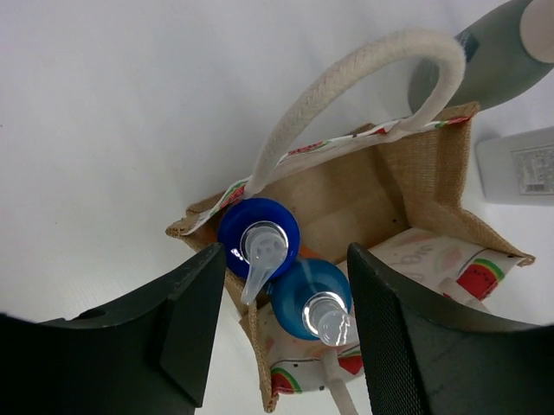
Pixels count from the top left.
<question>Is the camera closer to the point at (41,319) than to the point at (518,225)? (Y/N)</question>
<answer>Y</answer>
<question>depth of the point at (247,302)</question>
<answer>around 0.178 m</answer>
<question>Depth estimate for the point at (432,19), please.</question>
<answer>around 0.377 m</answer>
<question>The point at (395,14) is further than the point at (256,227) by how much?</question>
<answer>around 0.175 m</answer>
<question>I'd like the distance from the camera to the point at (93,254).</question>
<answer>around 0.330 m</answer>
